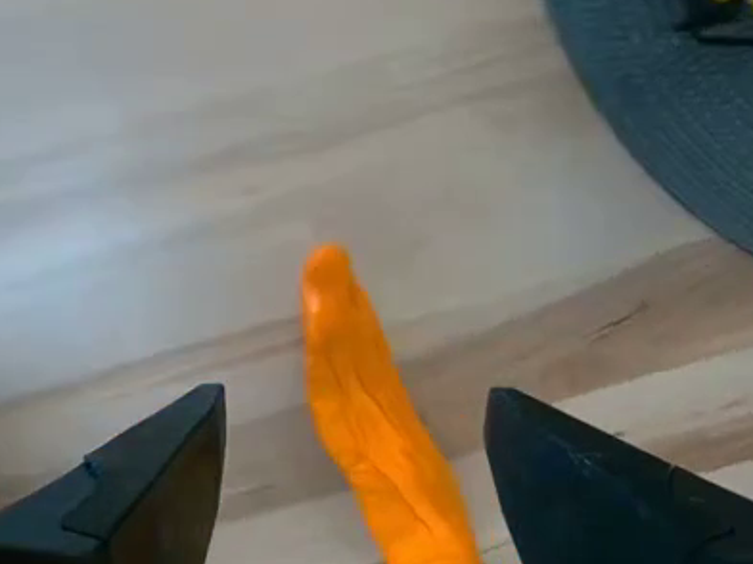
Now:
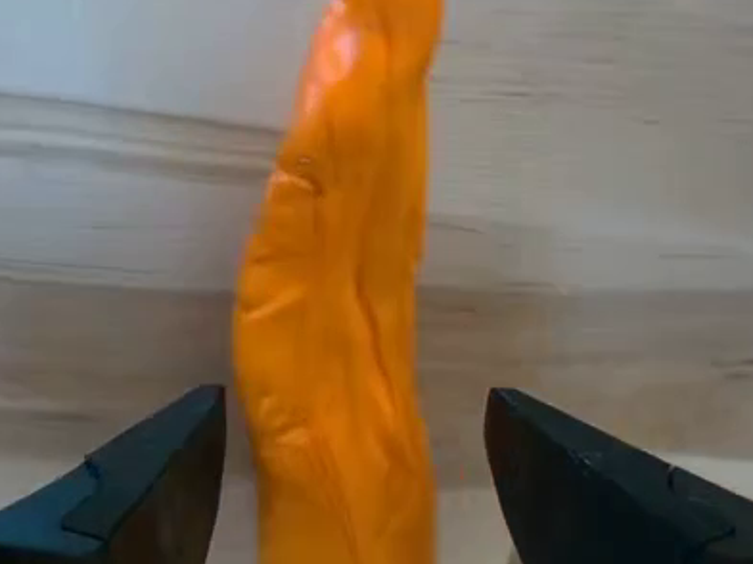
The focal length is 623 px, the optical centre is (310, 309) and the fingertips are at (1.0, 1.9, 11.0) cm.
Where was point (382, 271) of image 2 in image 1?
[373, 379]
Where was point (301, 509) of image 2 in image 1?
[377, 499]
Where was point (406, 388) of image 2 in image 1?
[410, 424]
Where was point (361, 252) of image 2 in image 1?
[358, 376]
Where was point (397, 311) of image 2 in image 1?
[385, 396]
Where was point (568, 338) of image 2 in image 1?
[489, 357]
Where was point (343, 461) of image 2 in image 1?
[389, 471]
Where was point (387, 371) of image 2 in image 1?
[393, 422]
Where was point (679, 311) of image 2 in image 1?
[546, 319]
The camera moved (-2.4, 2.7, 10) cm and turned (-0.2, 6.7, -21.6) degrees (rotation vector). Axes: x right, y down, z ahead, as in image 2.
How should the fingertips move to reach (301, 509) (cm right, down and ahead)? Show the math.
In image 1: (377, 499)
Lens distortion: small
With the camera's turn undone = (377, 499) rotated by (0.2, -6.7, 21.6) degrees = (231, 495)
Parallax in x = 231 - 301 = -70 px
Pixels from centre = 231 - 310 = -79 px
Depth = (focal length * move right - pixels from centre * move ahead) / parallax = (623 * (-2.4) - (-79) * 10) / (-70) = (-1495.2 - (-790)) / (-70) = -705.2 / (-70) = 10.1 cm
Right of the camera = (x - centre x) * depth / focal length = (301 - 310) * 10.1 / 623 = -0.1 cm
Down from the camera = (y - centre y) * depth / focal length = (509 - 309) * 10.1 / 623 = 3.2 cm
From the fingertips = (right, down, depth) - fingertips = (-0.1, 3.2, 10.1) - (1.0, 1.9, 11.0) = (-1.1, 1.3, -0.9) cm
Would closing now pinch that exact spot? yes
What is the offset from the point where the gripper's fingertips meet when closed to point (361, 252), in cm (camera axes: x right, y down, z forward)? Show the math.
In image 1: (358, 376)
Lens distortion: small
With the camera's turn undone = (358, 376) rotated by (0.2, -6.7, 21.6) degrees = (259, 373)
Parallax in y = 373 - 252 = 121 px
Pixels from centre = 373 - 309 = 64 px
Depth = (focal length * move down - pixels from centre * move ahead) / parallax = (623 * 2.7 - 64 * 10) / 121 = (1682.1 - 640) / 121 = 1042.1 / 121 = 8.6 cm
Right of the camera = (x - centre x) * depth / focal length = (361 - 310) * 8.6 / 623 = 0.7 cm
Down from the camera = (y - centre y) * depth / focal length = (252 - 309) * 8.6 / 623 = -0.8 cm
From the fingertips = (right, down, depth) - fingertips = (0.7, -0.8, 8.6) - (1.0, 1.9, 11.0) = (-0.3, -2.7, -2.4) cm
Would closing now pinch that exact spot? no
